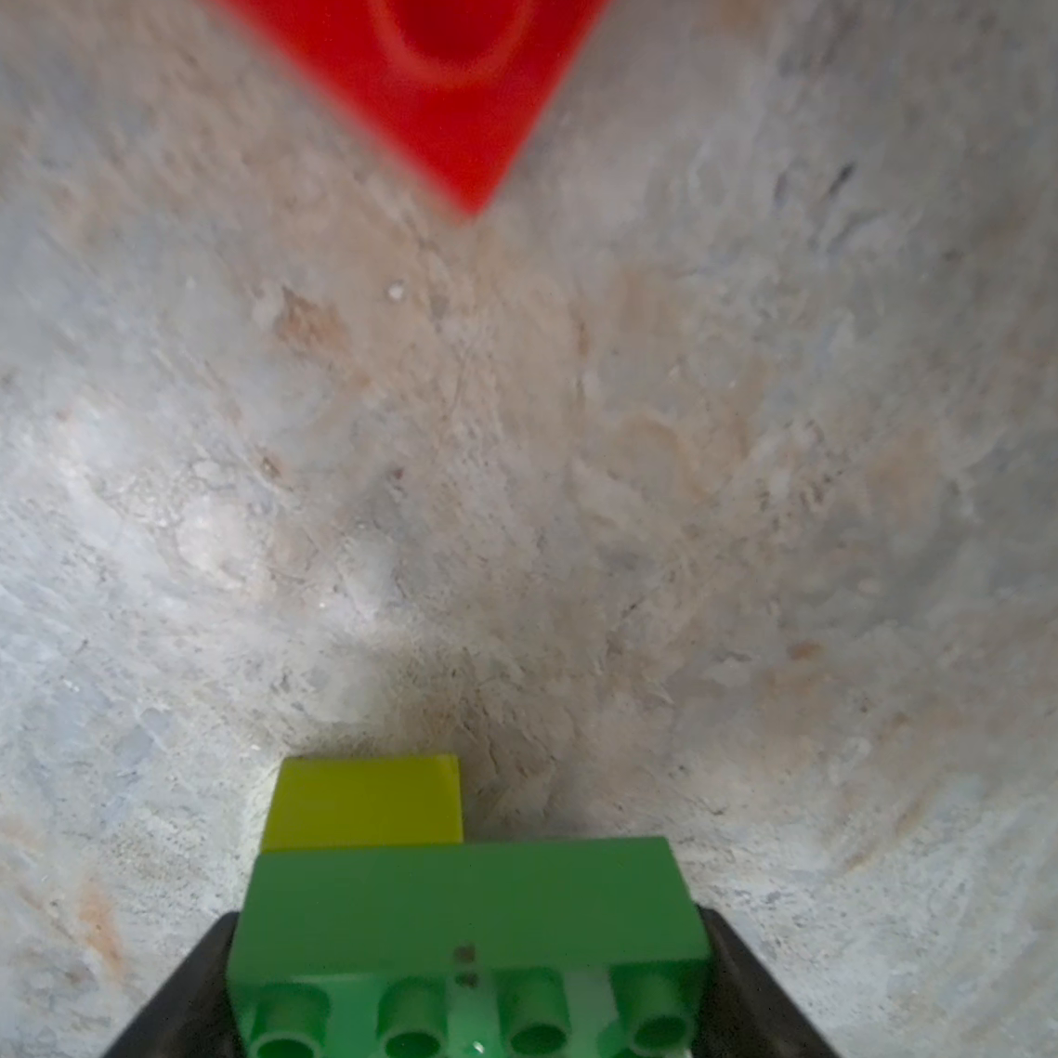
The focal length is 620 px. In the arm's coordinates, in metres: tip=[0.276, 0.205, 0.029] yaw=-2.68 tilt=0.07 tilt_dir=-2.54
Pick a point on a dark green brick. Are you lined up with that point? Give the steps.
Dark green brick: pixel (466, 918)
Going straight down, the gripper lands at: (459, 938)
Gap right in the picture ≈ 0.001 m
Gap up in the picture ≈ 0.015 m
Picture right, in the arm's axes = (cos(yaw), sin(yaw)) = (cos(-2.68), sin(-2.68)) = (-0.895, -0.445)
Picture up, in the arm's axes = (-sin(yaw), cos(yaw)) = (0.445, -0.895)
Move = gap right × picture right + gap up × picture up = 0.001 × (-0.895, -0.445) + 0.015 × (0.445, -0.895) = (0.006, -0.014) m
New position = tip + move = (0.276, 0.205) + (0.006, -0.014) = (0.282, 0.191) m
Length of the move = √(0.006² + (-0.014)²) = 0.015 m
Lined up (within 0.02 m)? 0.015 < 0.02, so yes
